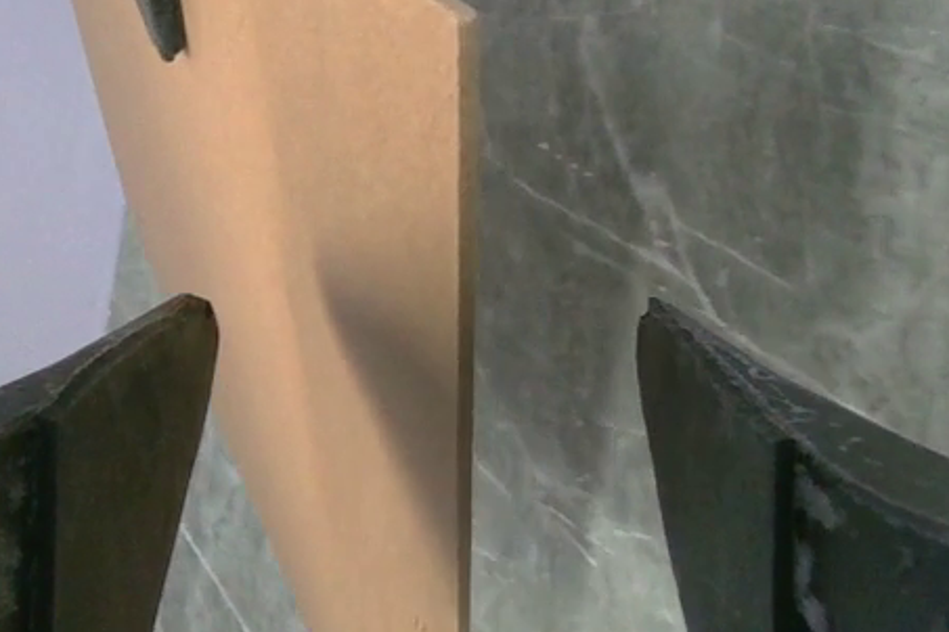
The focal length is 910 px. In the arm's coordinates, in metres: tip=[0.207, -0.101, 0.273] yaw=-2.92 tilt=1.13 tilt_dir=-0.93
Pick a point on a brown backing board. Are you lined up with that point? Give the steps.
Brown backing board: at (294, 139)
Spot straight below the gripper: (423, 304)
Gap right in the picture: about -0.016 m
Gap up in the picture: about 0.027 m
Picture right, in the arm's axes = (cos(yaw), sin(yaw)) = (cos(-2.92), sin(-2.92)) = (-0.976, -0.220)
Picture up, in the arm's axes = (-sin(yaw), cos(yaw)) = (0.220, -0.976)
Move = gap right * picture right + gap up * picture up = -0.016 * (-0.976, -0.220) + 0.027 * (0.220, -0.976) = (0.022, -0.023) m
Target = tip + move = (0.207, -0.101) + (0.022, -0.023) = (0.229, -0.124) m
Length of the move = sqrt(0.022^2 + (-0.023)^2) = 0.032 m
Lined up (within 0.02 m)? 0.032 >= 0.02, so no
